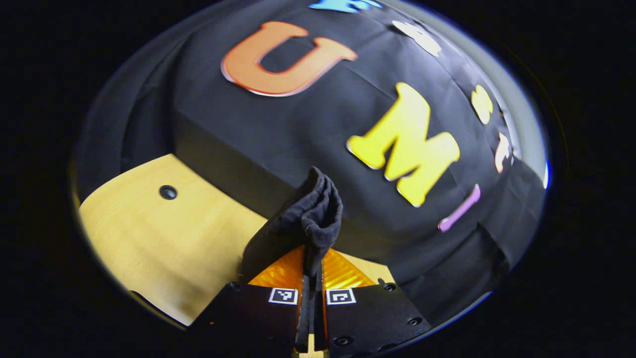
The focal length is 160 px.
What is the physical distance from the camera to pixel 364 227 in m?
0.490

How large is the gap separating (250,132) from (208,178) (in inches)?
8.83

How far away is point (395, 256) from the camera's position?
604mm

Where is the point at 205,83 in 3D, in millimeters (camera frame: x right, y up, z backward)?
(-305, 303, -265)

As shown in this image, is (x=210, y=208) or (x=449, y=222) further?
(x=449, y=222)

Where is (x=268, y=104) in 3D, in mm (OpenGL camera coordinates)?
(-117, 209, -320)

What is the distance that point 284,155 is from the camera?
14.81 inches

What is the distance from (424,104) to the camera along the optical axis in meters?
0.343

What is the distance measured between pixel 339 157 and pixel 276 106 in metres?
0.212

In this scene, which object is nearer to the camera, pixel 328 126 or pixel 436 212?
pixel 328 126

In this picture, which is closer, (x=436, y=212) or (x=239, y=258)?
(x=239, y=258)

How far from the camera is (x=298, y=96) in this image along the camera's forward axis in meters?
0.322

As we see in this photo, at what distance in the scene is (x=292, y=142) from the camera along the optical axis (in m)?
0.366

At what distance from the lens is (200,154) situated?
0.361 meters

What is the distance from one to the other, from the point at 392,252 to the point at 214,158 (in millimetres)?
771

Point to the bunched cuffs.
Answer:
(310, 213)

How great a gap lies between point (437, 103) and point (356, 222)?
52.2 cm

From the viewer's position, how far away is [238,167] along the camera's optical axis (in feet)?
1.237
